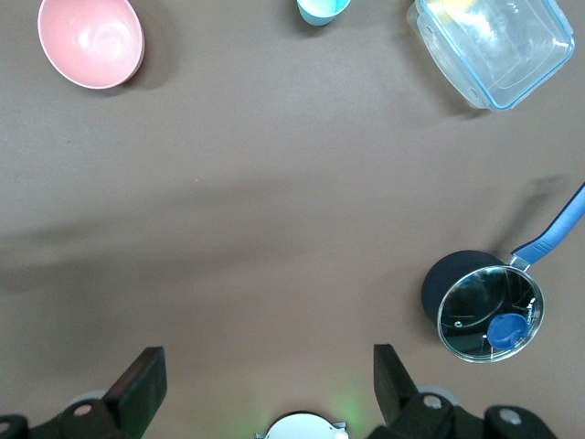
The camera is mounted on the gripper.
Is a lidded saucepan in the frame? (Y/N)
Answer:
Y
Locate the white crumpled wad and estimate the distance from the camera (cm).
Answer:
I don't see a white crumpled wad.
